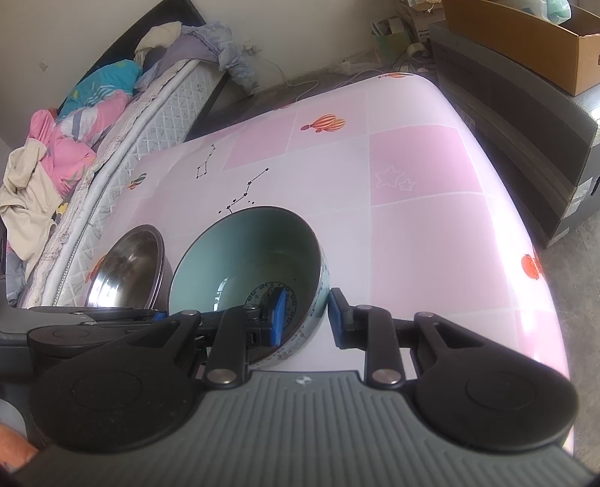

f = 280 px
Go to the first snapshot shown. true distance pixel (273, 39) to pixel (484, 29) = 133 centimetres
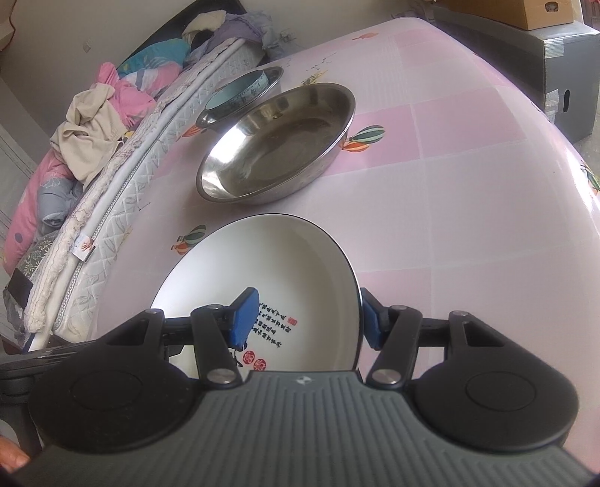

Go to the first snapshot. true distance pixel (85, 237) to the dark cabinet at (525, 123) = 113 centimetres
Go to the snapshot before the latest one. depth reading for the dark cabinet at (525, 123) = 43 centimetres
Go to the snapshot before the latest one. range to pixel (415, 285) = 18 centimetres
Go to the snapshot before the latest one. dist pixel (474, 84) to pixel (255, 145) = 58 centimetres
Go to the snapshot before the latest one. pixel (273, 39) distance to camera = 137 centimetres
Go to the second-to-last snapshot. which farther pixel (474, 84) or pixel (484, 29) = Pixel (474, 84)
